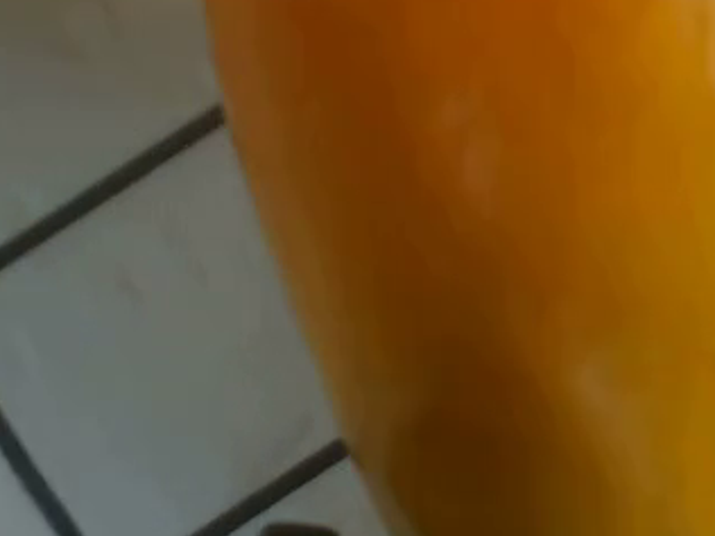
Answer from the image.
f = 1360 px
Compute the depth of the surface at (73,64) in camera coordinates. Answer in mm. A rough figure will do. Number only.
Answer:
149
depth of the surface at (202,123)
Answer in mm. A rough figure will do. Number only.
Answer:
151
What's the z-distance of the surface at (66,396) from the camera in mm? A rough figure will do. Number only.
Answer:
147
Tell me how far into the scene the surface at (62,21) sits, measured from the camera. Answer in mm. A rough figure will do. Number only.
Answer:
150
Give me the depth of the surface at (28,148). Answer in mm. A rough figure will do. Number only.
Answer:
148
